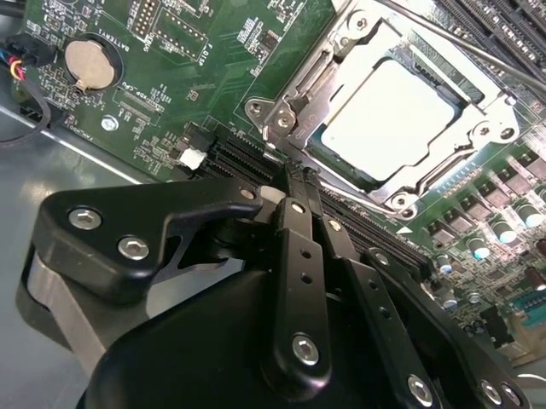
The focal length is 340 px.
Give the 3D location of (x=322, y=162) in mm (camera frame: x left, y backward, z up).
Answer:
(-24, -159, 19)

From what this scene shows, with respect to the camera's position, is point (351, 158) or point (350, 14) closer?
point (350, 14)

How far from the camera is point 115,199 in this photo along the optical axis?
80 mm

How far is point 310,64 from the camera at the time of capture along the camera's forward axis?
0.130 metres

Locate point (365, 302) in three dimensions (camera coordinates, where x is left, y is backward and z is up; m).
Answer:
(-0.023, -0.084, -0.025)

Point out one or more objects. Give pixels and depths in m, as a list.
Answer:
- silvery cpu cover (444, 166): 0.151 m
- thin metal lever rod (465, 48): 0.125 m
- coin battery (90, 64): 0.136 m

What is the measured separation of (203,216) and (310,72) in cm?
7.4

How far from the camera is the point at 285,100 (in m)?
0.139

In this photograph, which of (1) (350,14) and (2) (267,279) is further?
(1) (350,14)

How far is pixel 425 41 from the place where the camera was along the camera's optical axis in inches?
4.89

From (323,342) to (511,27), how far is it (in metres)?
0.130

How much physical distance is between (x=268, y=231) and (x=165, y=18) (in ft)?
0.300

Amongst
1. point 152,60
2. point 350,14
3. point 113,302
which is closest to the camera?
point 113,302

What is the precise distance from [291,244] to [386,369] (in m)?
0.038

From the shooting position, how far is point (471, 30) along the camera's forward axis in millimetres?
121

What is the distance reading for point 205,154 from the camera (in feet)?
0.480

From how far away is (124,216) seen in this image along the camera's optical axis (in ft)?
0.250

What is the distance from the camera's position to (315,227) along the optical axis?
125 millimetres
